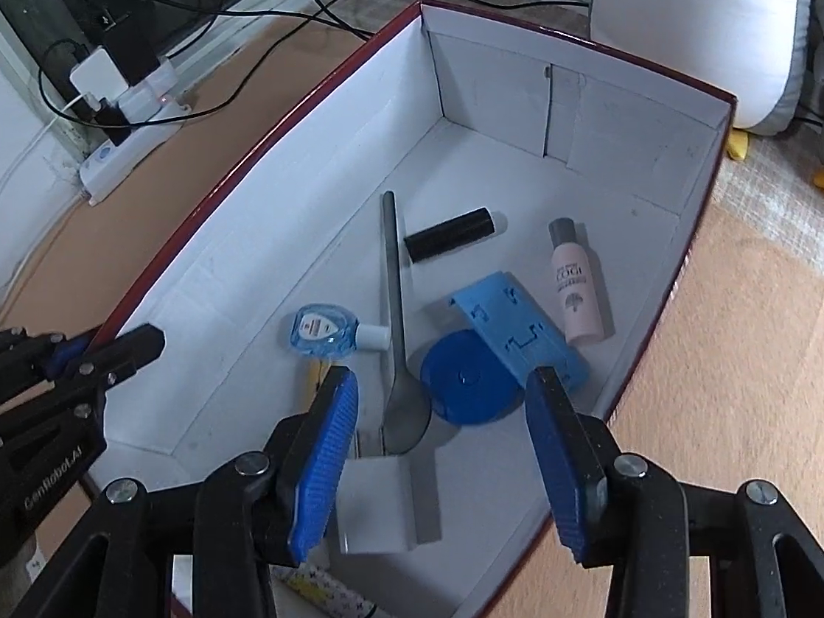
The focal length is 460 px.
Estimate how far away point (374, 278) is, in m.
0.27
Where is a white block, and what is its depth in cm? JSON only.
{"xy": [375, 507], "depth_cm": 18.6}
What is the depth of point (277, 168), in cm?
21.7
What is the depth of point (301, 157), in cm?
22.9
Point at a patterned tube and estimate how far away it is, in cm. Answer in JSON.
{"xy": [339, 596], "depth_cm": 16.7}
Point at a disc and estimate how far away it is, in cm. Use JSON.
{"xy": [467, 385], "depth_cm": 22.0}
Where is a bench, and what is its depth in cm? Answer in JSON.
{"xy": [769, 411], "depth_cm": 19.7}
